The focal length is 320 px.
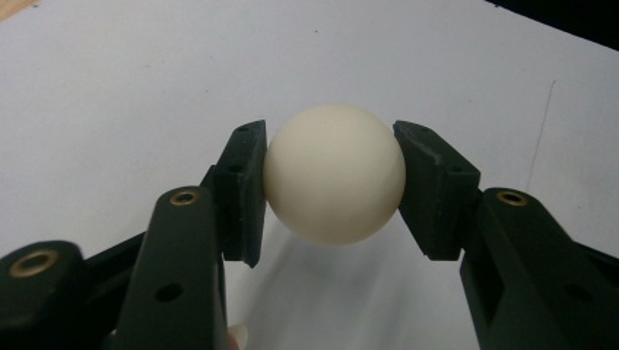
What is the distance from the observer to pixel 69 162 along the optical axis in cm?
14.3

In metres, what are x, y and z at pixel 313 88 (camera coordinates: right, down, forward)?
(0.002, -0.050, 0.183)

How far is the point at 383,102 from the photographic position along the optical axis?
18.4cm

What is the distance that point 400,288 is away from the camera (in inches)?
5.21

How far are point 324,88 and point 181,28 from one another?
0.322 feet

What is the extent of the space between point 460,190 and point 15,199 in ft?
0.56

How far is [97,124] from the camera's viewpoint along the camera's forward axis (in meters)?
0.15

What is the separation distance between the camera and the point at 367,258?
0.14m

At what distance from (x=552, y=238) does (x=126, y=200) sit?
0.15 metres

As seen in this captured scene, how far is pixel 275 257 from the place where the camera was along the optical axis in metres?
0.13

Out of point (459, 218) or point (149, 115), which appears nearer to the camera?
point (459, 218)

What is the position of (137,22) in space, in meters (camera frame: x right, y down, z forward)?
(-0.106, -0.094, 0.194)

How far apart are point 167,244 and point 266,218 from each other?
0.258ft

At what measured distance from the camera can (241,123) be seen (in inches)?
6.50

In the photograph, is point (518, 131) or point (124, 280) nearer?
point (124, 280)

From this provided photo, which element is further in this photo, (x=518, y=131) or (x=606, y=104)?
(x=606, y=104)

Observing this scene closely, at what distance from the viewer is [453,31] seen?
22.5 centimetres
